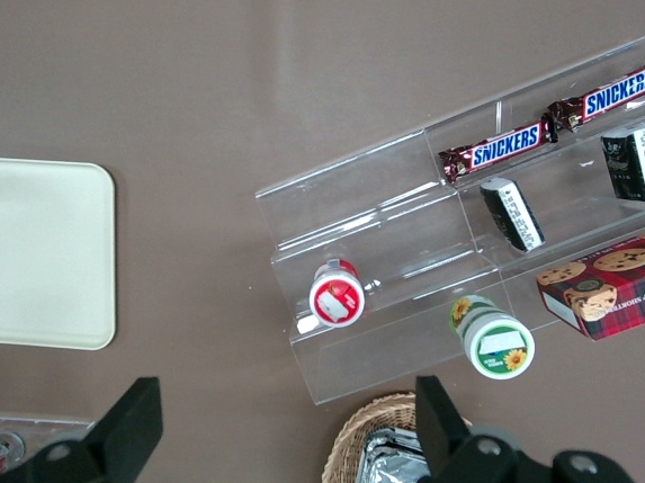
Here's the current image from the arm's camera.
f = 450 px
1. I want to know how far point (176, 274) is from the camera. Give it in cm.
~60.4 centimetres
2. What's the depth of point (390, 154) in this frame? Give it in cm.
~56.0 centimetres
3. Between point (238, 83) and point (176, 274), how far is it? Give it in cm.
~26.4 centimetres
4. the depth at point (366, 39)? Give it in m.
~0.542 metres
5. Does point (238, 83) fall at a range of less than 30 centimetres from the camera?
no
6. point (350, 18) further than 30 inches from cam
no
